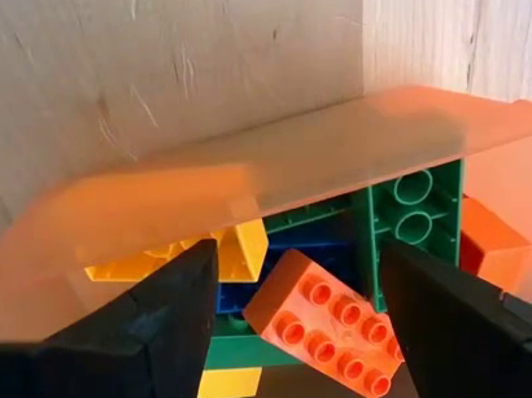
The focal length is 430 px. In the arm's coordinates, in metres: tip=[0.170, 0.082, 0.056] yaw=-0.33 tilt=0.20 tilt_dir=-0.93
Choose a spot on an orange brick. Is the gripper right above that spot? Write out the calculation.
Orange brick: at (327, 320)
Spot straight below the gripper: (261, 164)
Error right in the picture ≈ 0.017 m
Error up in the picture ≈ -0.043 m
Picture right, in the arm's axes = (cos(yaw), sin(yaw)) = (cos(-0.33), sin(-0.33)) = (0.946, -0.324)
Picture up, in the arm's axes = (-sin(yaw), cos(yaw)) = (0.324, 0.946)
Move = error right · picture right + error up · picture up = 0.017 · (0.946, -0.324) + (-0.043) · (0.324, 0.946) = (0.002, -0.046) m
Target = tip + move = (0.170, 0.082) + (0.002, -0.046) = (0.172, 0.036) m
Length of the move = √(0.002² + (-0.046)²) = 0.046 m
Lined up (within 0.02 m)? 0.046 ≥ 0.02, so no
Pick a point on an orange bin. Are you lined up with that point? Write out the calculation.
Orange bin: at (275, 174)
Spot straight below the gripper: (261, 164)
Error right in the picture ≈ -0.005 m, after correcting for the viewing angle (in raw pixels, the point is right of the landing spot)
Error up in the picture ≈ 0.020 m, after correcting for the viewing angle (in raw pixels, the point is below the landing spot)
Picture right, in the arm's axes = (cos(yaw), sin(yaw)) = (cos(-0.33), sin(-0.33)) = (0.946, -0.324)
Picture up, in the arm's axes = (-sin(yaw), cos(yaw)) = (0.324, 0.946)
Move = error right · picture right + error up · picture up = -0.005 · (0.946, -0.324) + 0.020 · (0.324, 0.946) = (0.002, 0.021) m
Target = tip + move = (0.170, 0.082) + (0.002, 0.021) = (0.172, 0.103) m
Length of the move = √(0.002² + 0.021²) = 0.021 m
Lined up (within 0.02 m)? 0.021 ≥ 0.02, so no
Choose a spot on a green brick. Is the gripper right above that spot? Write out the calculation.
Green brick: at (408, 226)
Spot straight below the gripper: (261, 164)
Error right in the picture ≈ 0.044 m
Error up in the picture ≈ -0.008 m
Picture right, in the arm's axes = (cos(yaw), sin(yaw)) = (cos(-0.33), sin(-0.33)) = (0.946, -0.324)
Picture up, in the arm's axes = (-sin(yaw), cos(yaw)) = (0.324, 0.946)
Move = error right · picture right + error up · picture up = 0.044 · (0.946, -0.324) + (-0.008) · (0.324, 0.946) = (0.039, -0.022) m
Target = tip + move = (0.170, 0.082) + (0.039, -0.022) = (0.209, 0.060) m
Length of the move = √(0.039² + (-0.022)²) = 0.045 m
Lined up (within 0.02 m)? 0.045 ≥ 0.02, so no
